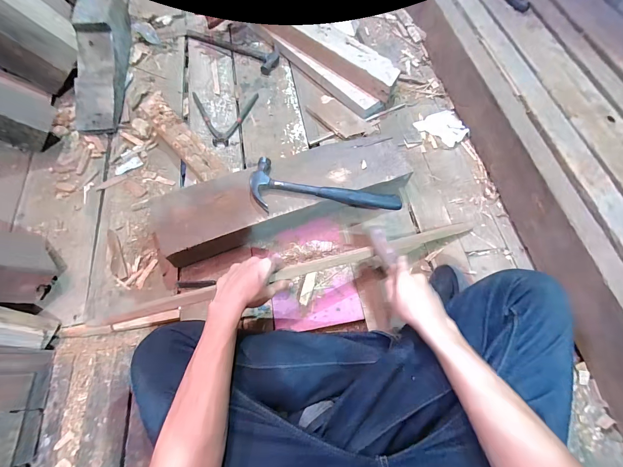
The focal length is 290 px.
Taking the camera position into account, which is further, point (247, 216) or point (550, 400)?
point (247, 216)

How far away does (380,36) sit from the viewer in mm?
1090

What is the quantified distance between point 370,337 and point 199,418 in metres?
0.306

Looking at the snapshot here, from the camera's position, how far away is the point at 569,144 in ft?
2.297

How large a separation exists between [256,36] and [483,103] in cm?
76.7

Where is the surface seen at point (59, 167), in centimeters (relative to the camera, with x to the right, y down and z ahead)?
(-64.5, -16.9, 75.4)

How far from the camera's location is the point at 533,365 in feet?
1.281

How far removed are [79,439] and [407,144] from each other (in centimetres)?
97.2

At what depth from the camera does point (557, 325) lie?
1.311 ft

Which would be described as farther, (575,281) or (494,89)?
(494,89)

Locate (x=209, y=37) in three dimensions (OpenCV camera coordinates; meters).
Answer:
(-0.349, -0.669, 1.005)

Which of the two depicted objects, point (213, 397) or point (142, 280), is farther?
point (142, 280)

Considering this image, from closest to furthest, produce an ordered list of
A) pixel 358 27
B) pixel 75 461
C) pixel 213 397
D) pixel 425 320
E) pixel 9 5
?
pixel 213 397 → pixel 425 320 → pixel 75 461 → pixel 9 5 → pixel 358 27

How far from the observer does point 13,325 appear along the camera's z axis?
54.3 cm

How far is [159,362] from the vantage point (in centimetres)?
41.2

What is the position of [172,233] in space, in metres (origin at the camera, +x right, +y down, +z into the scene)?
(-0.281, 0.000, 0.595)

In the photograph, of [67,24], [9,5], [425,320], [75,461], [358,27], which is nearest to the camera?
[425,320]

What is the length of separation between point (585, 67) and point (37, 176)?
153.6 centimetres

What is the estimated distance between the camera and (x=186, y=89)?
2.984ft

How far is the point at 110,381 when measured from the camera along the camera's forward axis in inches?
22.14

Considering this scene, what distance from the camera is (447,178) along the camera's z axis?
0.803 m

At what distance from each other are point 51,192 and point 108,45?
463mm

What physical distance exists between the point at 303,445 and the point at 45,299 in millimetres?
603
